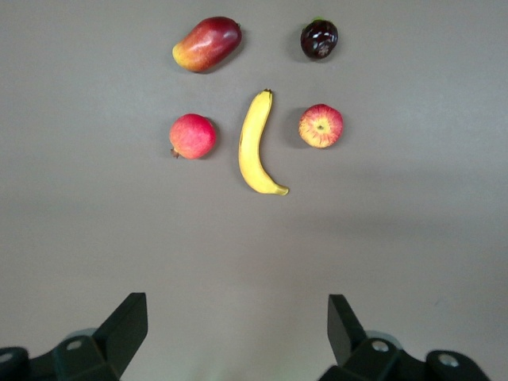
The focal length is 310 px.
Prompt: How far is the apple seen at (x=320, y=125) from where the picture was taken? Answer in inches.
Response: 19.8 in

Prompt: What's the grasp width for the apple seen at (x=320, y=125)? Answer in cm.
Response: 7.1 cm

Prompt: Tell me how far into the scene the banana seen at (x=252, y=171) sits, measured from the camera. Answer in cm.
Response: 55.3 cm

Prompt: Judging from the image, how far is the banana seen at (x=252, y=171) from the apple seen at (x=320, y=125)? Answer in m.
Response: 0.141 m

